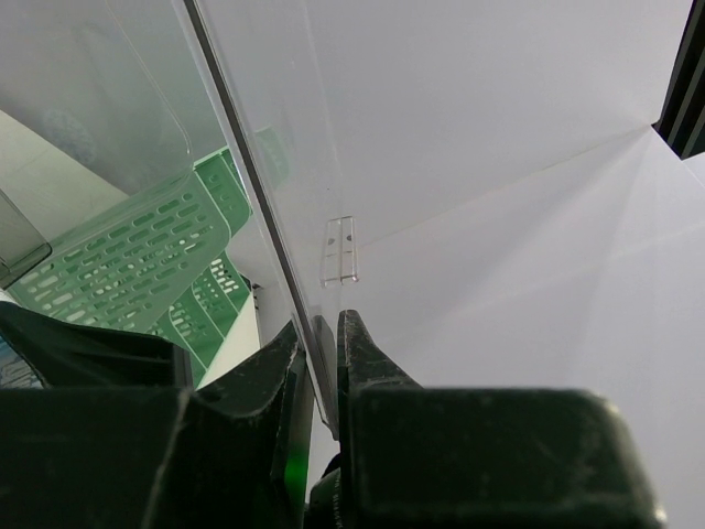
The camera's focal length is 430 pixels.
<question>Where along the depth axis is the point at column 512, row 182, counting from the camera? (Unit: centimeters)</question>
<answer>97</answer>
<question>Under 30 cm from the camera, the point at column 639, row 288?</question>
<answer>nope</answer>
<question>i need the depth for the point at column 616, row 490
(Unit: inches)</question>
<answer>1</answer>
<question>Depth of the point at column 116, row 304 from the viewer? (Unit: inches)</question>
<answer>19</answer>
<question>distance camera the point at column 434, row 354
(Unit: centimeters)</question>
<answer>89</answer>
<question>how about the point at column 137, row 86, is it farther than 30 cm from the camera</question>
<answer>yep</answer>
